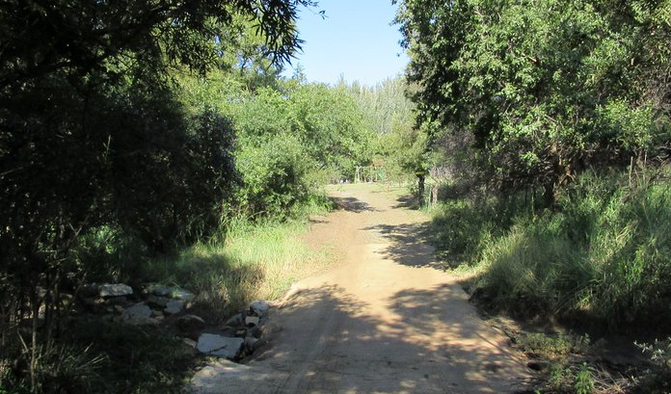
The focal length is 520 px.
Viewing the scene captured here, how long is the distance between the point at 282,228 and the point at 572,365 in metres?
12.3

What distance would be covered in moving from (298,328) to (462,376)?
3176mm

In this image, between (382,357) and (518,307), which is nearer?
(382,357)

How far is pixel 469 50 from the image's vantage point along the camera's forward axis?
32.7ft

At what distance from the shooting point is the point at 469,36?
961cm

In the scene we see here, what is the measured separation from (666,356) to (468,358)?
7.69ft

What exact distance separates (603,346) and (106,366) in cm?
597

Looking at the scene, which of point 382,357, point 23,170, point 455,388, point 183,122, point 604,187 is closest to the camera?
point 23,170

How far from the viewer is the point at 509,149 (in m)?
11.6

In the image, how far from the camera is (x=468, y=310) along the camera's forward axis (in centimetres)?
888

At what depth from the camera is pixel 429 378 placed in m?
5.98

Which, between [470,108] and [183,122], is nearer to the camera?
[183,122]

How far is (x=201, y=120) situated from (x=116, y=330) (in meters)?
4.85

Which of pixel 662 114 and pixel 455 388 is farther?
pixel 662 114

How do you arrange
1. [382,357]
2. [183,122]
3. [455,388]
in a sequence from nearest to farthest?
1. [455,388]
2. [382,357]
3. [183,122]

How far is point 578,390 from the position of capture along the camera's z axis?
5.05 m

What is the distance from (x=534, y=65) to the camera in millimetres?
9624

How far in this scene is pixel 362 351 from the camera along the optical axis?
7200 millimetres

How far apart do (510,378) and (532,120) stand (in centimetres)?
534

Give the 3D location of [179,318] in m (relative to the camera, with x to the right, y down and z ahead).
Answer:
(-2.65, 2.07, 9.00)

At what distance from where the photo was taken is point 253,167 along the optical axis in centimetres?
1709

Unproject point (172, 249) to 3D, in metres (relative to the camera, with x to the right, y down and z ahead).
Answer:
(-4.12, 1.34, 13.33)

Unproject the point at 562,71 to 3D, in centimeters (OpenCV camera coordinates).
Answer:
(417, -230, 947)
